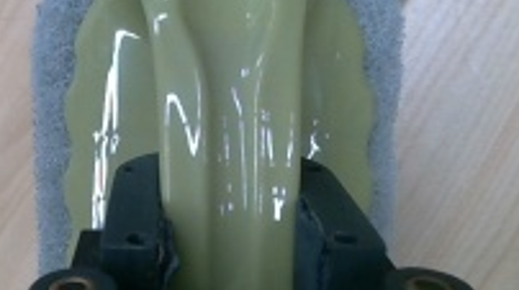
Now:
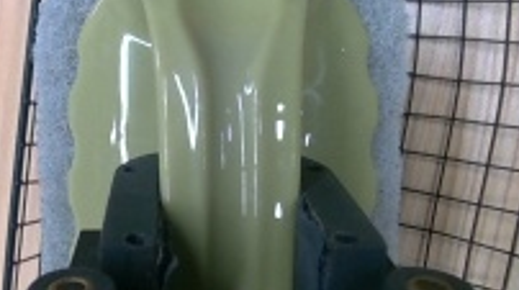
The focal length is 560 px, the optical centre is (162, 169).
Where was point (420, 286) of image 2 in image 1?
on the gripper
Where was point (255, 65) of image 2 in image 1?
moved
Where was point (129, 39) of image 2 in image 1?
moved
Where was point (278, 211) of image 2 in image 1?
moved
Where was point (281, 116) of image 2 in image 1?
moved
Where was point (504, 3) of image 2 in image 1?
out of view
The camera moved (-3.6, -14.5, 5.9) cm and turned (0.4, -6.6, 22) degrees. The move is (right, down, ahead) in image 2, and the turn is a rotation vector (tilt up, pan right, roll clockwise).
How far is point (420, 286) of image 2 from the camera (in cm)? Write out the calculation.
Match in image 1: it moves with the camera, so can't triangulate
Depth ≈ 7.3 cm
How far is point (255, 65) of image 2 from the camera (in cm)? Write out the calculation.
Match in image 1: it moved, so can't triangulate
Depth ≈ 8.4 cm
